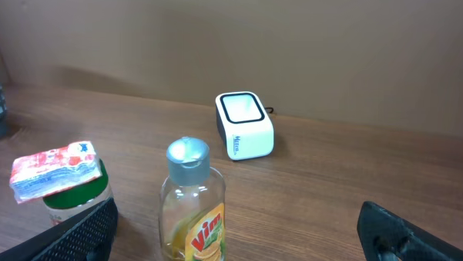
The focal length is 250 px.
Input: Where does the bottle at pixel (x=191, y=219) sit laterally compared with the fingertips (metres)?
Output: left: 0.04 metres
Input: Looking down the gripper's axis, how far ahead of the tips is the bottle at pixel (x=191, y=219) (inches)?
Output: roughly 3 inches
